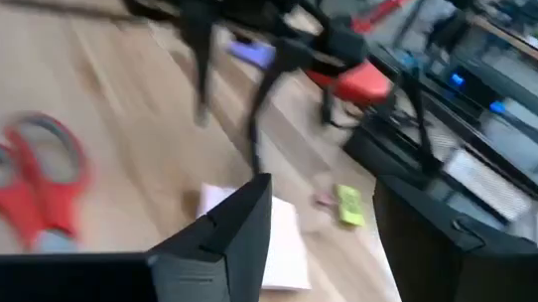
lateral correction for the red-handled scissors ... Left
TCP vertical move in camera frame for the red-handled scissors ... Down
